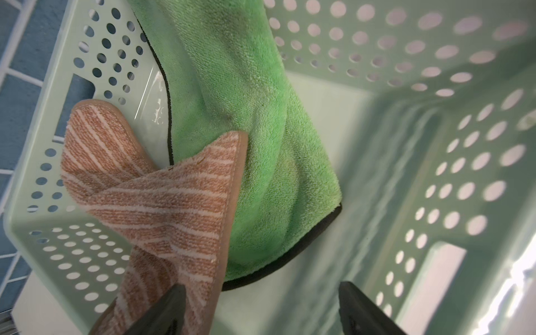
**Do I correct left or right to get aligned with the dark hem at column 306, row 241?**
Right.

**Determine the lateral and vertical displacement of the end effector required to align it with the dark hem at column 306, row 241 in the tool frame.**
Right 3.3 cm / down 2.1 cm.

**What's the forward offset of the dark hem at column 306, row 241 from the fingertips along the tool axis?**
4.6 cm.

